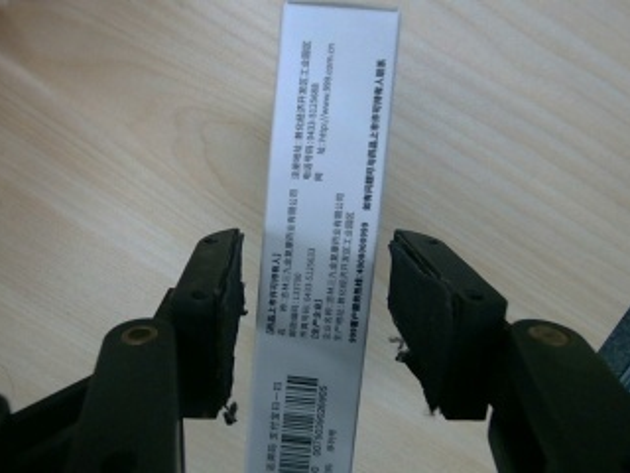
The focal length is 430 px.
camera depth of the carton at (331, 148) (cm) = 10.7
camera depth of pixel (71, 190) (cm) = 19.2
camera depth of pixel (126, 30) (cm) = 18.7
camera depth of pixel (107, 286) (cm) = 19.8
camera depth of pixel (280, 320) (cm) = 10.7
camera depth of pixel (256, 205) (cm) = 19.9
